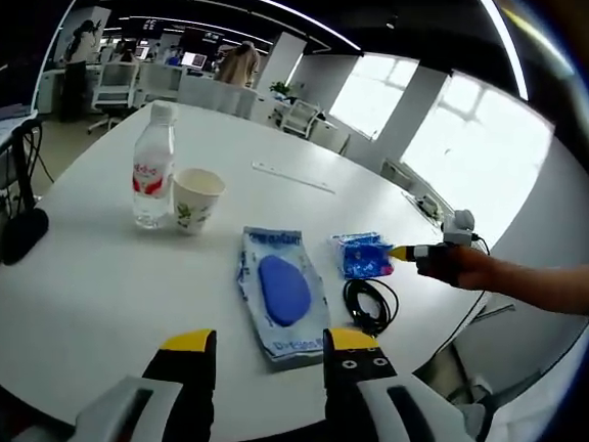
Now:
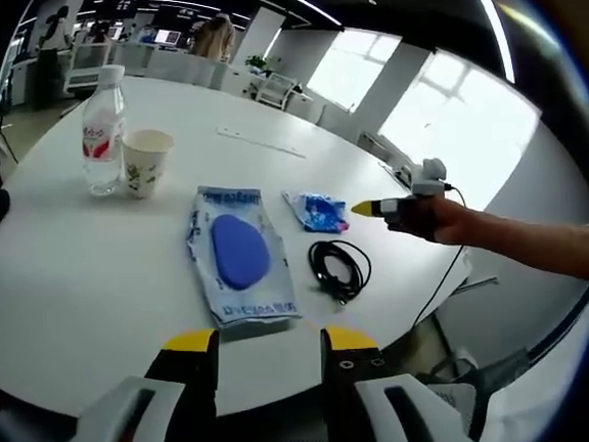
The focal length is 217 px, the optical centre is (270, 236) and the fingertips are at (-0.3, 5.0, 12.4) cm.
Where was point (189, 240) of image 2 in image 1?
[240, 280]
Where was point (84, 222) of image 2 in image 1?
[131, 254]
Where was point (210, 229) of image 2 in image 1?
[257, 269]
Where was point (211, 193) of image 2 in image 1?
[256, 234]
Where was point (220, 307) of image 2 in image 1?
[271, 343]
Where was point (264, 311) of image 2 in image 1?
[308, 346]
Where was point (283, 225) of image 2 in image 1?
[322, 265]
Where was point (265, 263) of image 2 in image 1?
[307, 301]
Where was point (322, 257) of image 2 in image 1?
[355, 294]
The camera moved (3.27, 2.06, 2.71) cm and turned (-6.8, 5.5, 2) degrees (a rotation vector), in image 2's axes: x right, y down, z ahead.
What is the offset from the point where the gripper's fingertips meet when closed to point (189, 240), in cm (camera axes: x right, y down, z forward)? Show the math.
Same point in image 1: (240, 280)
Lens distortion: too large to triangulate
Depth by eye ~ 25.0 cm
Right of the camera ~ -9.8 cm
Down from the camera ~ 0.5 cm
From the fingertips = (right, down, depth) - fingertips = (-9.8, 0.5, 25.0) - (-0.3, 5.0, 12.4) = (-9.5, -4.5, 12.6) cm
Between the fingers? no
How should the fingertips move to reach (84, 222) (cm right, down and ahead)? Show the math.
Same point in image 1: (131, 254)
Lens distortion: too large to triangulate
Depth by eye ~ 19.5 cm
Right of the camera ~ -23.2 cm
Down from the camera ~ -1.8 cm
From the fingertips = (right, down, depth) - fingertips = (-23.2, -1.8, 19.5) - (-0.3, 5.0, 12.4) = (-22.9, -6.8, 7.1) cm
Between the fingers? no
